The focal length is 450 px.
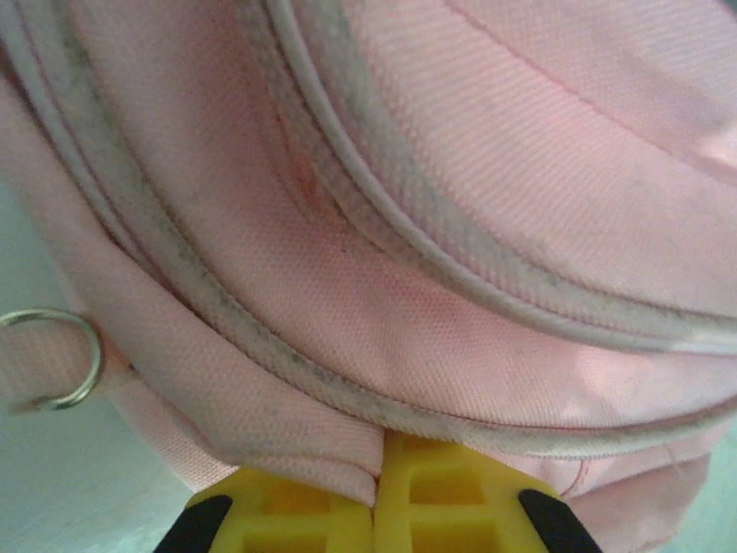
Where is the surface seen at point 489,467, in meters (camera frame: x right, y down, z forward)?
(0.019, 0.030, 0.071)

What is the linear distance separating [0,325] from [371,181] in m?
0.077

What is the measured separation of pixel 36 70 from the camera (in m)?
0.070

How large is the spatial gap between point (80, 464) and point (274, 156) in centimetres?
8.6

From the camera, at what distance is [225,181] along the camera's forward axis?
77 millimetres

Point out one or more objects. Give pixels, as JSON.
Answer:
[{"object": "metal ring", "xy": [52, 357]}]

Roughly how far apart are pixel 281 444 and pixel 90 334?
1.96 inches

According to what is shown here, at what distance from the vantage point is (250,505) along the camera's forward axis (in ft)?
0.202

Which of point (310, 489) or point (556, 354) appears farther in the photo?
point (556, 354)

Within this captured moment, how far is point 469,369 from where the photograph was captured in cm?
8.6

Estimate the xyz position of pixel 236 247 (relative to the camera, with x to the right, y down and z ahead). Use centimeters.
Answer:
(-2.3, -0.5, 7.8)

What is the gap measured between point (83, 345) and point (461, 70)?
0.298 ft

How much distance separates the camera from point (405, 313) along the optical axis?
0.083 metres

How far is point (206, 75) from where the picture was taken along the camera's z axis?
0.074 m

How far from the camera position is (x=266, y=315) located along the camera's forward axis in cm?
7.8

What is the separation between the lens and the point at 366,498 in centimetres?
6.2
